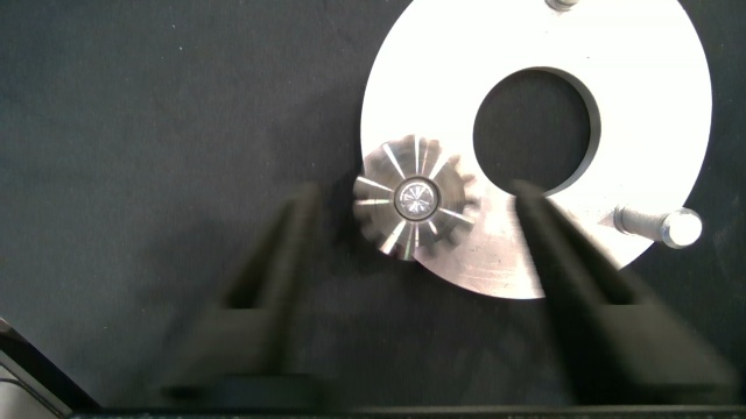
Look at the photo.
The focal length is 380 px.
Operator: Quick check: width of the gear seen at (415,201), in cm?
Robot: 3.8
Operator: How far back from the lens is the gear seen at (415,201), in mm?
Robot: 115
